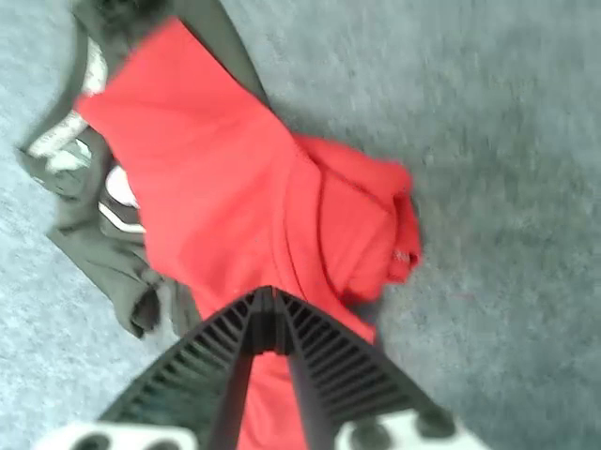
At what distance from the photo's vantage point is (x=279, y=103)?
0.944 ft

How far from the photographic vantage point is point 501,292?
0.853ft

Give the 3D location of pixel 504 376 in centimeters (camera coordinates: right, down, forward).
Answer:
(12.4, 9.1, 25.7)

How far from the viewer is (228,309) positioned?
0.12 m

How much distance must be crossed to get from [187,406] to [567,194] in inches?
10.20

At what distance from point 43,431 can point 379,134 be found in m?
0.32

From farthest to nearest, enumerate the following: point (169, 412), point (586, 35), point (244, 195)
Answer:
point (586, 35) → point (244, 195) → point (169, 412)

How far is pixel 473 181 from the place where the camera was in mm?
265

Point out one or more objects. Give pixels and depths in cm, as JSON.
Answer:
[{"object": "olive shirt", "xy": [95, 254], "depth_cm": 28.5}]

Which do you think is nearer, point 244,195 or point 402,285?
point 244,195

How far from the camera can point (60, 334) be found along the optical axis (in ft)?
1.00

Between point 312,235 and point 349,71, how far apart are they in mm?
120

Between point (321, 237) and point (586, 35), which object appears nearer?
point (321, 237)

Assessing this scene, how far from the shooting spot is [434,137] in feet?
0.89

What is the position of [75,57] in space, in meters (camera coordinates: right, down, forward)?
(-0.163, -0.123, 0.310)

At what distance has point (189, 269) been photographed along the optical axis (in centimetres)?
23.2

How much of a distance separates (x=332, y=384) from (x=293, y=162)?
0.15 m

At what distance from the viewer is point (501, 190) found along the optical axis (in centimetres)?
26.3
